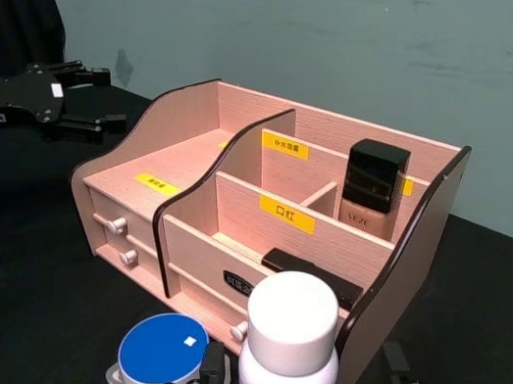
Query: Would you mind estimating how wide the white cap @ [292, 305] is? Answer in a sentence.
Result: The white cap @ [292, 305] measures 3.2 centimeters across.
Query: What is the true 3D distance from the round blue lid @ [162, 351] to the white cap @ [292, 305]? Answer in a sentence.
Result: The estimated distance from the white cap @ [292, 305] to the round blue lid @ [162, 351] is 12.1 centimeters.
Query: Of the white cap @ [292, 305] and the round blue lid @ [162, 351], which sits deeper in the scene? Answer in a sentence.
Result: Between the white cap @ [292, 305] and the round blue lid @ [162, 351], the one lying at greater depth is the round blue lid.
